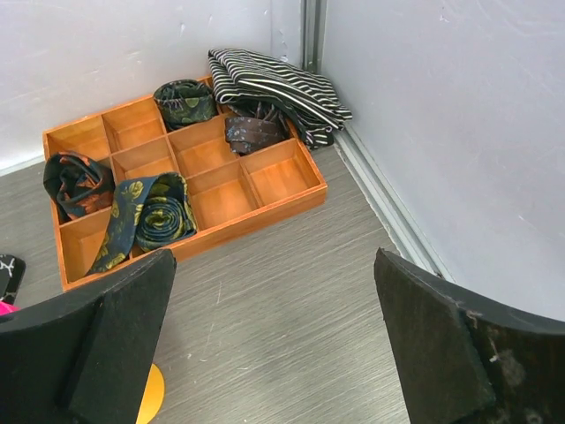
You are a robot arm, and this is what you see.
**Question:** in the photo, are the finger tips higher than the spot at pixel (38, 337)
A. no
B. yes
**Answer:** B. yes

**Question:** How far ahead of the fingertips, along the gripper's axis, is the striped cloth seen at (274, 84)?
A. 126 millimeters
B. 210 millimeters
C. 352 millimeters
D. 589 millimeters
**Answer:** C. 352 millimeters

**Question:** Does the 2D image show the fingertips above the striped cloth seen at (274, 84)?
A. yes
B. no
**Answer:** B. no

